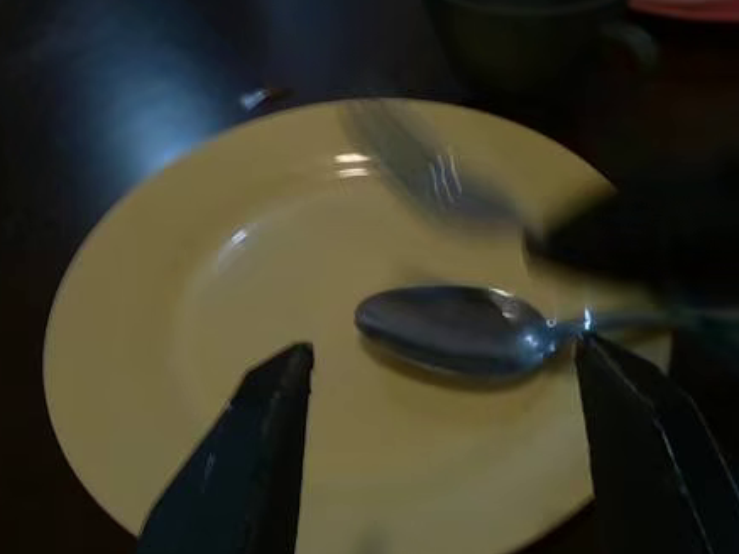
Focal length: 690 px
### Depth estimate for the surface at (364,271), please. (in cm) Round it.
26 cm

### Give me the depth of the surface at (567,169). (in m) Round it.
0.27 m

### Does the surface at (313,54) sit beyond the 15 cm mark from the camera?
yep

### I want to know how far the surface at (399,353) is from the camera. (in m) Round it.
0.23 m

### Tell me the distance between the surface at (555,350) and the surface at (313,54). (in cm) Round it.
23 cm

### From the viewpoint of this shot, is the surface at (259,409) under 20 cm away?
yep

